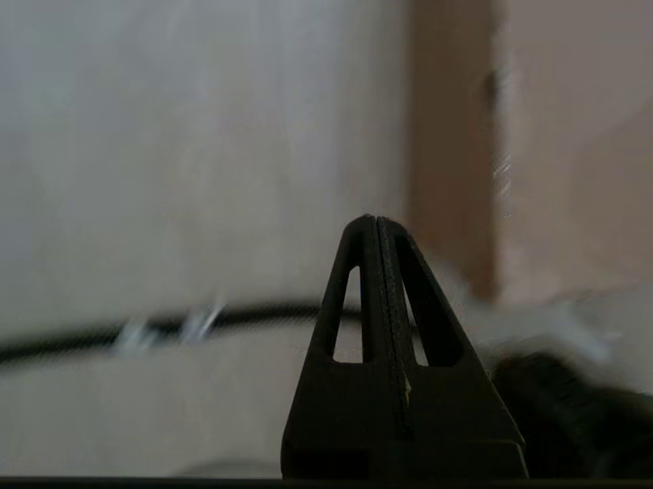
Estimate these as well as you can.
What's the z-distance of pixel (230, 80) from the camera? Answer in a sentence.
Pixel (230, 80) is at a depth of 362 mm.
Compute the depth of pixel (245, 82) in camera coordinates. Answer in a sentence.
Pixel (245, 82) is at a depth of 365 mm.
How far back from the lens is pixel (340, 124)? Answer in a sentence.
The distance between the lens and pixel (340, 124) is 393 mm.
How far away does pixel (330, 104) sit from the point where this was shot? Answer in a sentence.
The depth of pixel (330, 104) is 386 mm.
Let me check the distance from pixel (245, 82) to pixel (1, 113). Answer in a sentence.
Pixel (245, 82) and pixel (1, 113) sit about 184 mm from each other.
